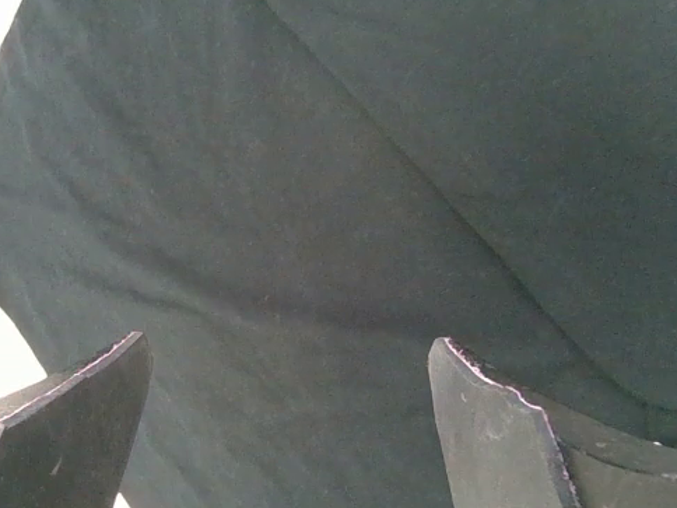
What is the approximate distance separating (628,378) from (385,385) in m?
0.103

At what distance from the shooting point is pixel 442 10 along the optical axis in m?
0.243

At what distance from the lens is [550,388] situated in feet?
0.745

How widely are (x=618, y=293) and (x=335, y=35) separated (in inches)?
6.71

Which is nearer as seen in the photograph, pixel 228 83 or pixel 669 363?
pixel 669 363

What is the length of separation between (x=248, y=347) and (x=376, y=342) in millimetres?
77

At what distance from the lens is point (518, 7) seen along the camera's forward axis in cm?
22.9

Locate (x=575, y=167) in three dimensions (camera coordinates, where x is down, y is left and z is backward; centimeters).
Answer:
(-3.4, -9.3, -22.1)

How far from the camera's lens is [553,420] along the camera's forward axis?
87 mm

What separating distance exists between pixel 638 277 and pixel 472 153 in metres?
0.082

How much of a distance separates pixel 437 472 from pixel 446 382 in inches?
5.48

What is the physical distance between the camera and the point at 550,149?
22.5 cm

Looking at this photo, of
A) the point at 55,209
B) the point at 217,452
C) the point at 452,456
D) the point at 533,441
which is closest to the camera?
the point at 533,441

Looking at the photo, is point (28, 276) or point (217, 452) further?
point (28, 276)

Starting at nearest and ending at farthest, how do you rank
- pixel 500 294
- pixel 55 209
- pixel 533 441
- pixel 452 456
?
1. pixel 533 441
2. pixel 452 456
3. pixel 500 294
4. pixel 55 209

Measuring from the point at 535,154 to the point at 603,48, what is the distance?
4.5 cm

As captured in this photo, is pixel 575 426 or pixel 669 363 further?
pixel 669 363

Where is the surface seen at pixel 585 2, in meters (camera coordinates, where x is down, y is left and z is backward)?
(-0.096, -0.094, -0.218)

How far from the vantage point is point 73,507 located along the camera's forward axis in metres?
0.096

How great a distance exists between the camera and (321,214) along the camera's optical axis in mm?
274

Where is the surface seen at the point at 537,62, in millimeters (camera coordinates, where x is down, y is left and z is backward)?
(-76, -79, -226)

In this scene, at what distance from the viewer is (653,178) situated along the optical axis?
0.209m

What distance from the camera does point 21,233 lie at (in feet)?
1.273
